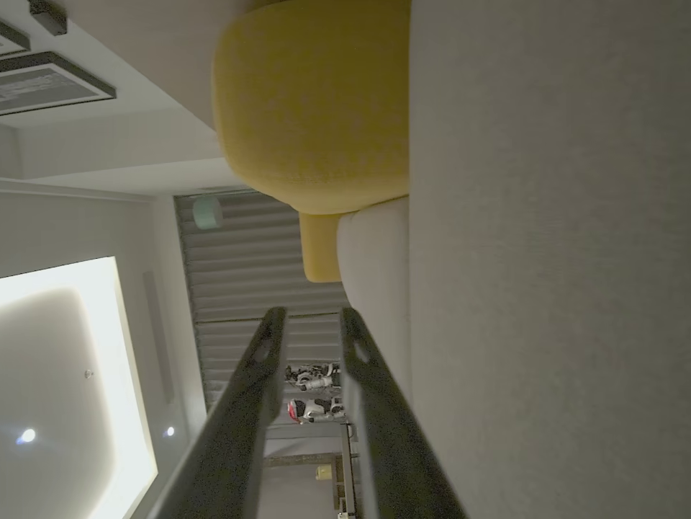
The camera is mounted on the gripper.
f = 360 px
Q1. Depth-wise, point (124, 162) or point (251, 316): which comes first? Return JSON.
A1. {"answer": "point (124, 162)"}

Q2. What's the distance to point (224, 264) from the camera position in meters? Return JSON.
A2. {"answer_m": 3.73}

Q3. Range to point (14, 144) in meters? Return JSON.
A3. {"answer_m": 1.64}

Q4. How far does the camera sit from point (244, 262) in meters? Return JSON.
A4. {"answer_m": 3.75}

